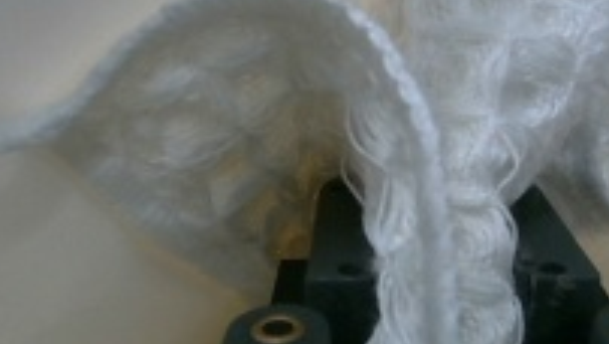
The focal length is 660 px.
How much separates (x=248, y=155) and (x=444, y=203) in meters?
0.04

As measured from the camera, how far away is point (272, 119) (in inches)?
3.80

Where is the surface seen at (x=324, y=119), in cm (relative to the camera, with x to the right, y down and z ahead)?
(0.3, -0.7, 9.4)

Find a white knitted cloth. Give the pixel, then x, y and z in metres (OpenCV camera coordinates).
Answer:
(459,212), at (0.020, 0.005, 0.081)

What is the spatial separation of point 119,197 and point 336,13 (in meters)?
0.04

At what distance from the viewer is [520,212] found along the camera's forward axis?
0.09 metres

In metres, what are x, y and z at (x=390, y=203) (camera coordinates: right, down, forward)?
(0.011, 0.004, 0.081)

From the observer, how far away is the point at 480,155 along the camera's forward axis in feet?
0.27

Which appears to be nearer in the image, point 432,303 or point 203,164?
point 432,303

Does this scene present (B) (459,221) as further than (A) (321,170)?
No

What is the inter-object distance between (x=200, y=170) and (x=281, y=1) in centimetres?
2.9

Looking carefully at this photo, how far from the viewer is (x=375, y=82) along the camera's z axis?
81 millimetres

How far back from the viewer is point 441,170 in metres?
0.08

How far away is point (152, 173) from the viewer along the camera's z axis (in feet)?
0.32

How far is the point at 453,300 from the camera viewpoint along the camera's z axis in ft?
0.23

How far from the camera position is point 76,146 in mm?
92
